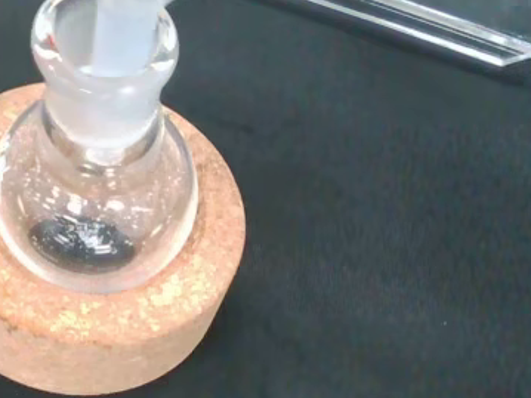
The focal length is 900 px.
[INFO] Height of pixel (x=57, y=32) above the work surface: 3 inches.
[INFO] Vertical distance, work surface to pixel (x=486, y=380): 0 inches.
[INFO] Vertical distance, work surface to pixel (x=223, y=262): 1 inch.
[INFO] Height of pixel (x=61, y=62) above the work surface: 3 inches.
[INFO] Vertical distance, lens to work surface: 8 inches.
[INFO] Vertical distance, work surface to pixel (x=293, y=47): 0 inches.
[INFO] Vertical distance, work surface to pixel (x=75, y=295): 1 inch.
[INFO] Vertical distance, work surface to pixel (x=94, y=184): 2 inches.
